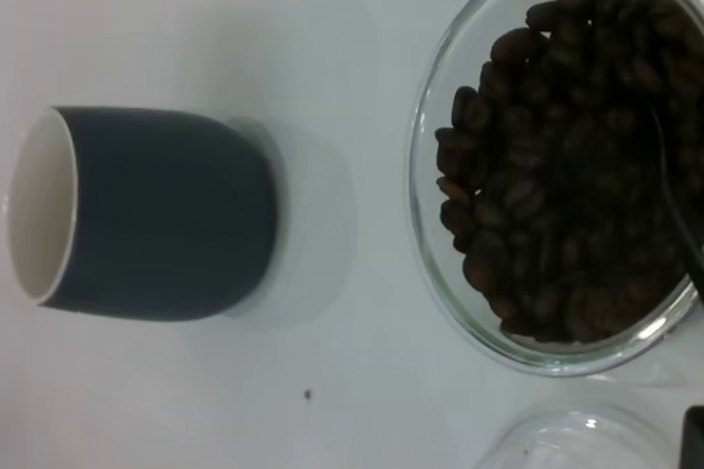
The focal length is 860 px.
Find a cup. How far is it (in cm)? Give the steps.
Position in the image: (143, 211)
Endpoints: (134, 319), (147, 109)
Apparent size = sqrt((147 - 134)^2 + (319 - 109)^2) = 210 px
Real size ≈ 9.0 cm
Distance = focal length * real size / apparent size = 860 * 9.0 / 210 = 36.9 cm
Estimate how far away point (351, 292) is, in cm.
35.4
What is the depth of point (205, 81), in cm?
44.7
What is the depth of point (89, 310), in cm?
36.1
